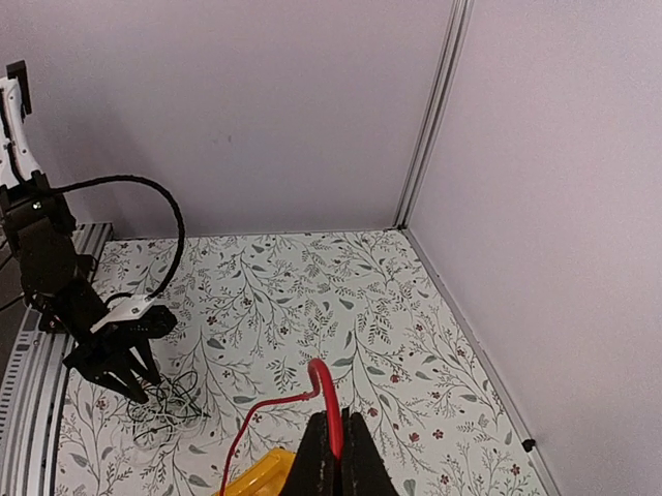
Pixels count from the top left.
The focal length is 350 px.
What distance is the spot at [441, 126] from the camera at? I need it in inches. 29.0
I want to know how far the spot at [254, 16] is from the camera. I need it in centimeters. 53.6
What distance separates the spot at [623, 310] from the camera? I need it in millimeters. 345
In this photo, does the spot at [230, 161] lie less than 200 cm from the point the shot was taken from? Yes
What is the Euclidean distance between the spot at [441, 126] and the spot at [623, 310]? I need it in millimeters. 543
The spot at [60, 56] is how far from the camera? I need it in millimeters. 463
